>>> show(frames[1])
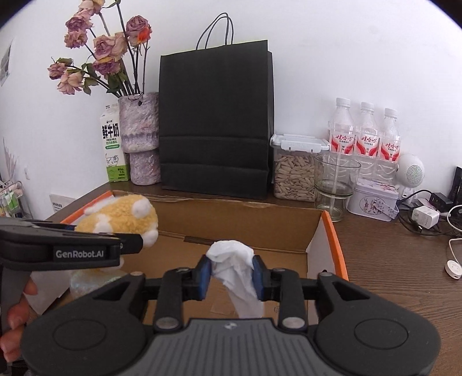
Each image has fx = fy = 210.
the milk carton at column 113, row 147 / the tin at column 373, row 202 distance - 0.67 m
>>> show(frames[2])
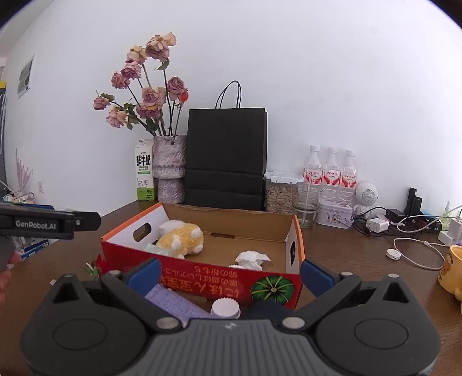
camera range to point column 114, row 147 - 0.88 m
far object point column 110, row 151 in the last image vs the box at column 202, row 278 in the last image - point column 110, row 151 in the last image
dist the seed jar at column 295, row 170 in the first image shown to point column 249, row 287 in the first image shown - 0.33 m
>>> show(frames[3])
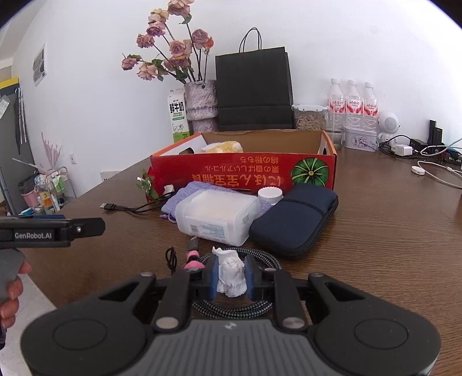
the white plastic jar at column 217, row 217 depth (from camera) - 0.23 m
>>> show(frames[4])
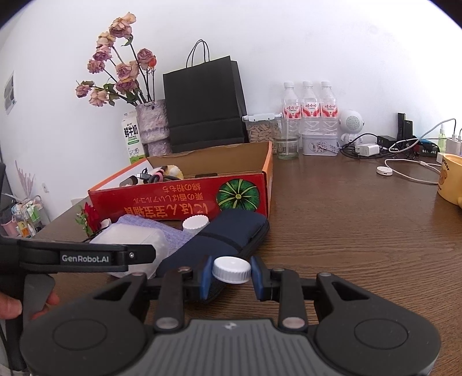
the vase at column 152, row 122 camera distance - 0.68 m
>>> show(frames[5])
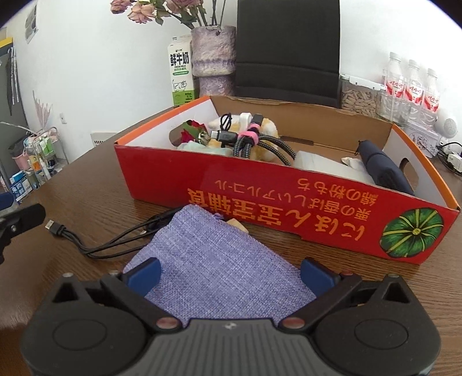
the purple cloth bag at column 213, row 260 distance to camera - 0.15 m
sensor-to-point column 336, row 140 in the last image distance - 0.32 m
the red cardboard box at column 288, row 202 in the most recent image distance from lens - 0.16 m
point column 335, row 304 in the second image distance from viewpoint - 0.06 m
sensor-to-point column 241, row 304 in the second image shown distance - 0.29 m
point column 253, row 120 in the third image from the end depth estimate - 0.68 m
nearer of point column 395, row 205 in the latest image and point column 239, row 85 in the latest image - point column 395, row 205 in the latest image
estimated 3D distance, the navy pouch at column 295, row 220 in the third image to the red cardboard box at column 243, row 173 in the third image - 0.14 m
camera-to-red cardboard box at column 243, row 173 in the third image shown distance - 0.34 m
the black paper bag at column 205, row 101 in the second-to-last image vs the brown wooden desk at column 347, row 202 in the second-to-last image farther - the black paper bag
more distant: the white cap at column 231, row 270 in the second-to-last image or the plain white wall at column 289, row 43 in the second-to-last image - the plain white wall
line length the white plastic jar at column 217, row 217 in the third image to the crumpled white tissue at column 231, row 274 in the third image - 0.11 m
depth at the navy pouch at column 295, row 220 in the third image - 0.23 m
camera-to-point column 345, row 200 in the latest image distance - 0.14 m
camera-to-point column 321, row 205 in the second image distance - 0.60 m
